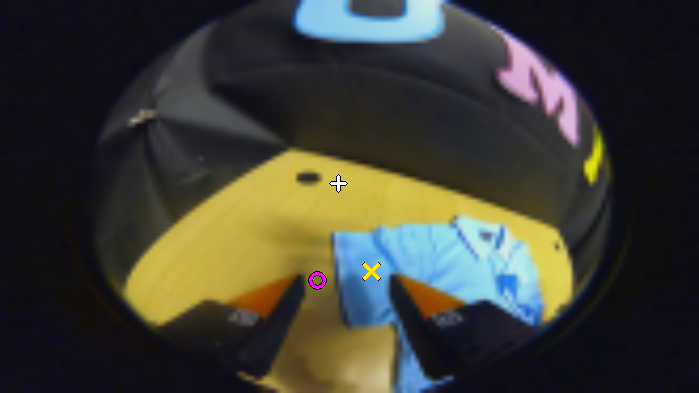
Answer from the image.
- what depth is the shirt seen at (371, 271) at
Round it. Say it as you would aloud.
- Nineteen centimetres.
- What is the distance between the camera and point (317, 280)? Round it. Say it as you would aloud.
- Eighteen centimetres.
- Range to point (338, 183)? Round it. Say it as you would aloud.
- Thirty-four centimetres.
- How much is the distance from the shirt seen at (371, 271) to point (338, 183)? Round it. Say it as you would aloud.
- Twenty centimetres.
